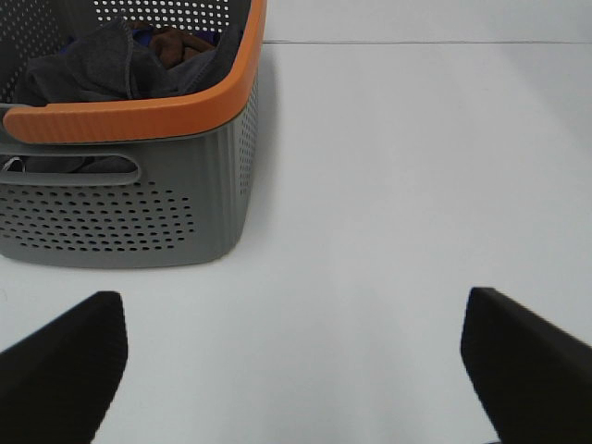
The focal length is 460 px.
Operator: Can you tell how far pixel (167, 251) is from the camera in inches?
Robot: 15.7 inches.
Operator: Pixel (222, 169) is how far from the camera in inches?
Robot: 13.5 inches.
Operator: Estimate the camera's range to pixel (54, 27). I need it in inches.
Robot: 21.5 inches.
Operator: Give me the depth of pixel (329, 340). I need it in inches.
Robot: 15.1 inches.
